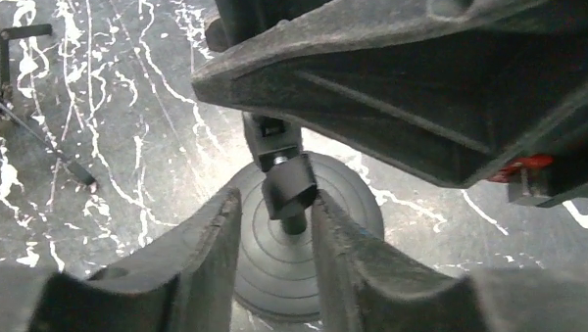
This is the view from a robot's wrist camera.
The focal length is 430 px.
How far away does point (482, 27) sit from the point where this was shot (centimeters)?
6 cm
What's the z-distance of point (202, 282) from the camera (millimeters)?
74 mm
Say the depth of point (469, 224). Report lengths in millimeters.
280 mm
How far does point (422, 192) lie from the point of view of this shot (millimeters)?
291 mm
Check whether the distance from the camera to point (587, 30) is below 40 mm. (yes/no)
no
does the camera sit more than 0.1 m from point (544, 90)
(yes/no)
no
